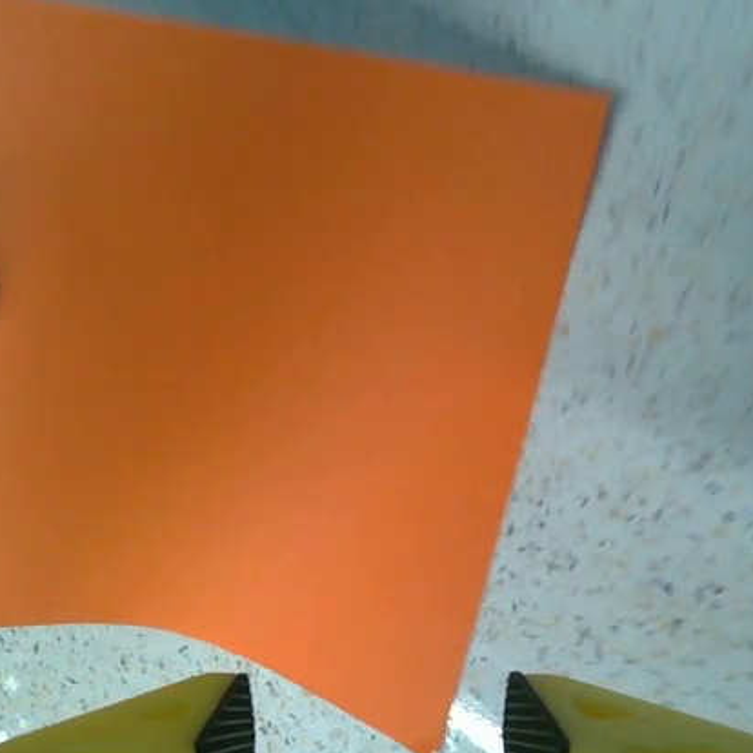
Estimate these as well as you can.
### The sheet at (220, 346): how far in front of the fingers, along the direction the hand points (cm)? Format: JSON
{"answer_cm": 12.3}

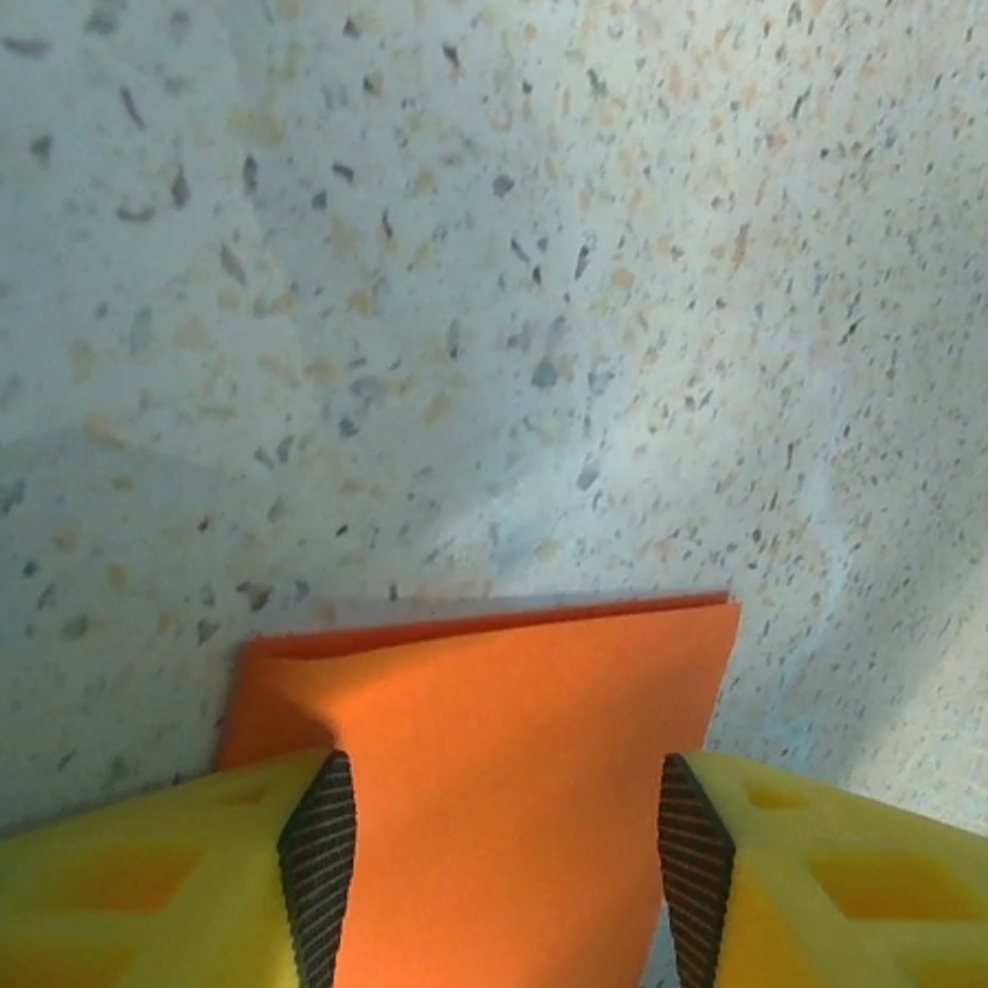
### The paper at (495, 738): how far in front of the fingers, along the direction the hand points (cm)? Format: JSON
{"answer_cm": 1.7}

